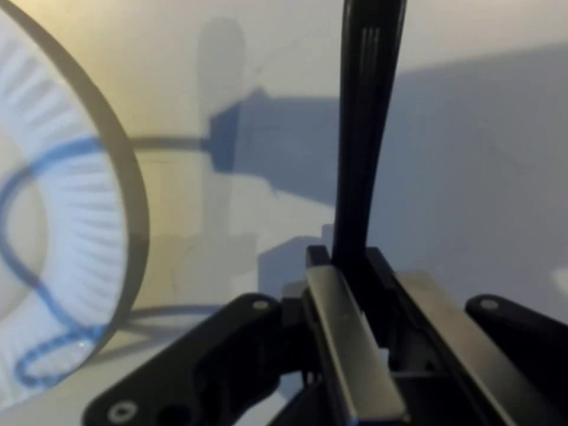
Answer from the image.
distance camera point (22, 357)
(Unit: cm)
21.2
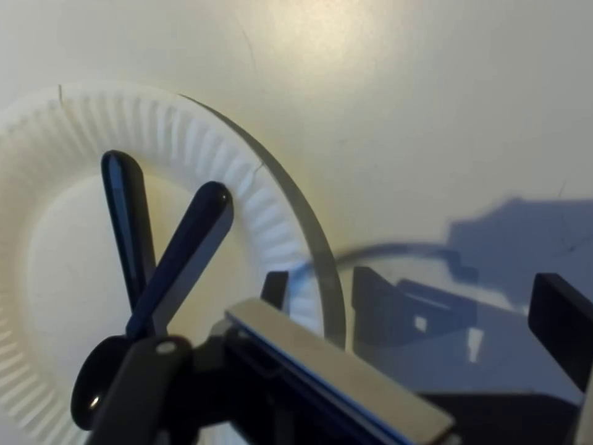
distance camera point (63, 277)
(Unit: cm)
26.6
